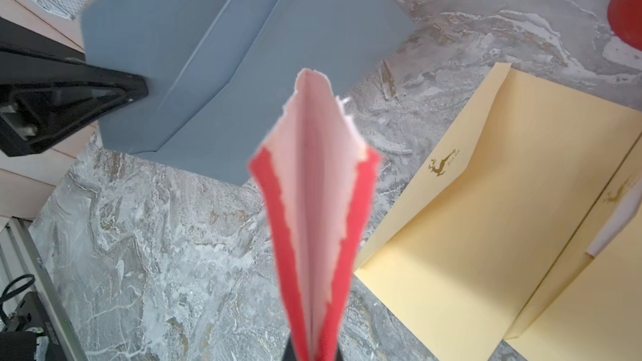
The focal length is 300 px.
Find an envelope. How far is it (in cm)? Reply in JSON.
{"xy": [460, 252], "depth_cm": 23.8}
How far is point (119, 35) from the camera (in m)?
0.178
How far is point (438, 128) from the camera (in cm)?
28.8
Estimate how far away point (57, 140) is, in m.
0.181
